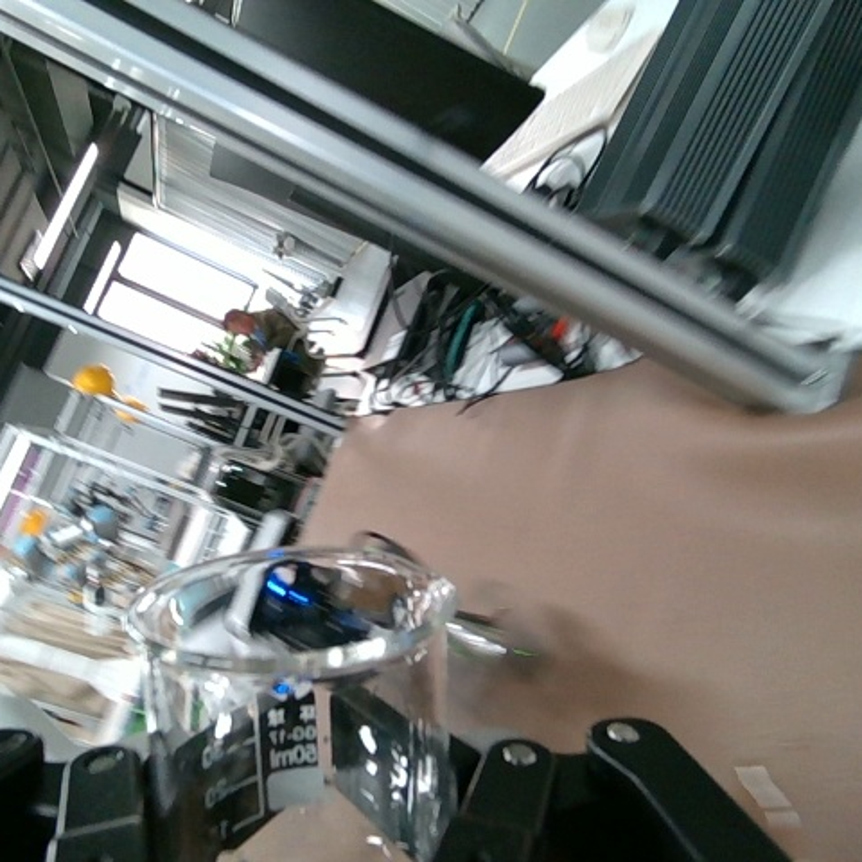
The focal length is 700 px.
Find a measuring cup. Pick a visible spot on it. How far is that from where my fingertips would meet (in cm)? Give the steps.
Where the fingertips would meet: at (328, 686), depth ≈ 16.4 cm
Measuring cup: at (295, 686), depth ≈ 9.5 cm
Ahead = object depth − fingertip depth = 9.5 − 16.4 = -6.9 cm
Right of the fingertips ≈ 0.0 cm
Down from the fingertips ≈ -2.5 cm
Total distance = √(ahead² + right² + down²) = √((-6.9)² + 0.0² + (-2.5)²) = 7.3 cm
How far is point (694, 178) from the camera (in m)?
0.469
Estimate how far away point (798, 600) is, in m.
0.373
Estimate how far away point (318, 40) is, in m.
0.719
